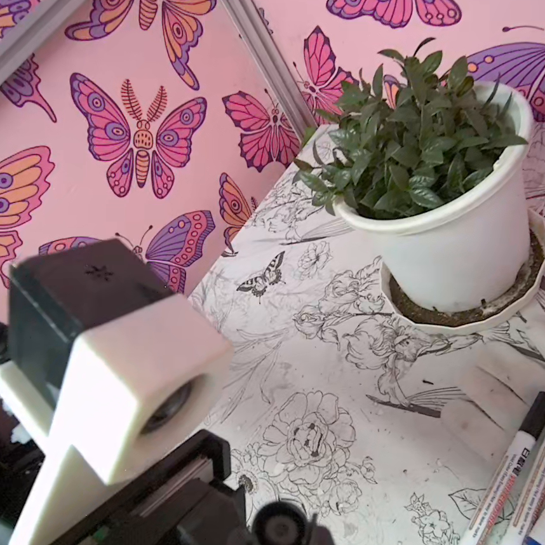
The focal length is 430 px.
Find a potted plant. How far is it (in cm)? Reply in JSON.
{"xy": [420, 179], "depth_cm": 33.4}
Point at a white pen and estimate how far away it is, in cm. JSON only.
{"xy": [491, 504], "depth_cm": 31.4}
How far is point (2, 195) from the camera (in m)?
0.60
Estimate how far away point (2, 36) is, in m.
0.55
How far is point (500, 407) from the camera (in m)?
0.35
